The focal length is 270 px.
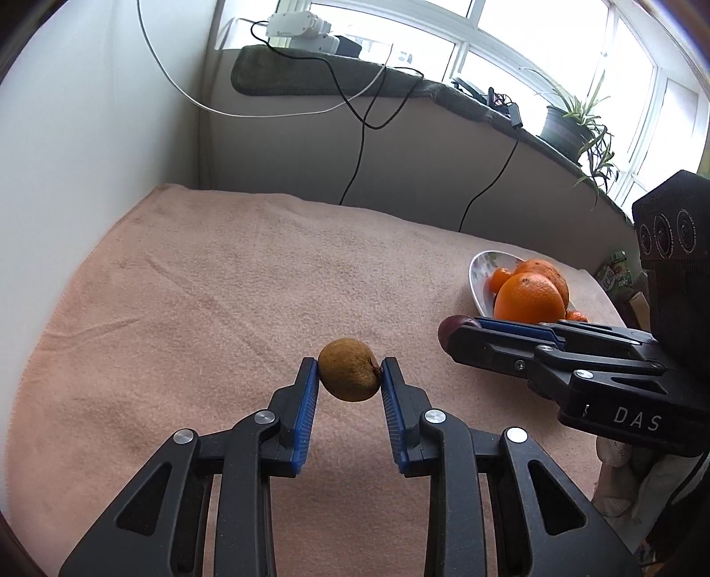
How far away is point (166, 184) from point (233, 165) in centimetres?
15.2

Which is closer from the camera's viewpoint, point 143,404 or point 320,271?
point 143,404

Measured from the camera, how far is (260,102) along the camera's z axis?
1.076 feet

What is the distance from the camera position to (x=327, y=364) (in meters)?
0.11

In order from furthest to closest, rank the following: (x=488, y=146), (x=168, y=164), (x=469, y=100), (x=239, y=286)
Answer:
(x=488, y=146), (x=469, y=100), (x=168, y=164), (x=239, y=286)

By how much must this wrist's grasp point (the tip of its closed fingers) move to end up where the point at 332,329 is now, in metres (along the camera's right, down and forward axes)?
(-0.012, -0.010, 0.063)

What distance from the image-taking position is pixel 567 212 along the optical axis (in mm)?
496

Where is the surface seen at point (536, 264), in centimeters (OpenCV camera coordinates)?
(19.4, -3.1, 23.3)

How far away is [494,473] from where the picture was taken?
0.06 meters

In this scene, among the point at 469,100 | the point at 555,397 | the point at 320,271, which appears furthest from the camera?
the point at 469,100

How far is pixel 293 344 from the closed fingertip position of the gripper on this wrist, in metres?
0.06

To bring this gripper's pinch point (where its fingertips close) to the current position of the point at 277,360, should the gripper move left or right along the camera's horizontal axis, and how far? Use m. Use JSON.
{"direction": "left", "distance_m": 0.045}

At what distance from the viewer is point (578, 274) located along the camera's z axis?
41.9cm

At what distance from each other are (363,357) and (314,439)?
62mm

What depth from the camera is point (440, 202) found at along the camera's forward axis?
0.47 m

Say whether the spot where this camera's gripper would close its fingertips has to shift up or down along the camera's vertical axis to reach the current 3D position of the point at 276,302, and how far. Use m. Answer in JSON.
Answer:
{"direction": "up", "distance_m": 0.029}

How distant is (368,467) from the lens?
128 mm

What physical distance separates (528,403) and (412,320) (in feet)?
0.41

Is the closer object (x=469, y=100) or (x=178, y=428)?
(x=178, y=428)

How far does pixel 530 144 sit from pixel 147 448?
26.08 inches

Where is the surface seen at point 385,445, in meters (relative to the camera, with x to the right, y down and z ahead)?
(0.021, 0.087, 0.140)

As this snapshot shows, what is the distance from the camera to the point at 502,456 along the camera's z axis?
2.38 inches

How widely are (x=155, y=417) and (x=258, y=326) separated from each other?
0.305 ft

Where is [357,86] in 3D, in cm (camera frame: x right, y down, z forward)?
(1.3, -31.2, 32.2)

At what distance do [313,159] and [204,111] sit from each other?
20.8cm

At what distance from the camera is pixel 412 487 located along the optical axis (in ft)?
0.40
